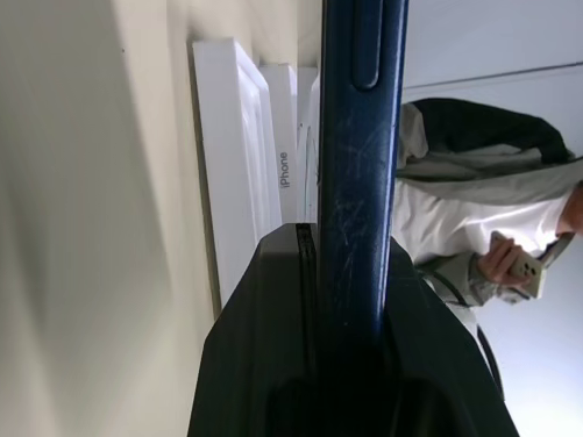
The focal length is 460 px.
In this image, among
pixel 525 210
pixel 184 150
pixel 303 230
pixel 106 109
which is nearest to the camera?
pixel 303 230

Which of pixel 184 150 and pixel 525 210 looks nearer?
pixel 184 150

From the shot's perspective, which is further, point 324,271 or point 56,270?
point 56,270

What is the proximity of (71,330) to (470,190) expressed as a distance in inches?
40.88

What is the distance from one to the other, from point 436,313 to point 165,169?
136 millimetres

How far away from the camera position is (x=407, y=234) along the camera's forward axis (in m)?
1.083

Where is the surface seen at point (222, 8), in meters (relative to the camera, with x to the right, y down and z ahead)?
(-0.043, -0.133, 0.282)

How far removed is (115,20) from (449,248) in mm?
1037

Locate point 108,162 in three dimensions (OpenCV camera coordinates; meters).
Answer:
(-0.056, -0.017, 0.139)

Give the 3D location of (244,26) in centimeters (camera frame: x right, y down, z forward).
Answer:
(-3.5, -14.5, 33.6)

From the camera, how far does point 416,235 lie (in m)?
1.081

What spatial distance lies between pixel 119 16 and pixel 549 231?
1147 millimetres

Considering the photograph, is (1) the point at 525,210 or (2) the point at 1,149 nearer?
(2) the point at 1,149

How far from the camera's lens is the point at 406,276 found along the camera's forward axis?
0.244ft

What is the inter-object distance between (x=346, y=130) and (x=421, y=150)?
1.035 meters

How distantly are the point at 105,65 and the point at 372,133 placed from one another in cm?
11.4

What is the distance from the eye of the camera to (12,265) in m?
0.098

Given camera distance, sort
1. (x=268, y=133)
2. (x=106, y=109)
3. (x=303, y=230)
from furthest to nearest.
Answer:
(x=268, y=133)
(x=106, y=109)
(x=303, y=230)

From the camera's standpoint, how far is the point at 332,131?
6.0 cm

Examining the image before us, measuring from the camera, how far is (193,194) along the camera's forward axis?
210 mm

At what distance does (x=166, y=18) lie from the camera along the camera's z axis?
0.642 ft

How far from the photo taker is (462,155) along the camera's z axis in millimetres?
1037

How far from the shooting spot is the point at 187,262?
19.5cm
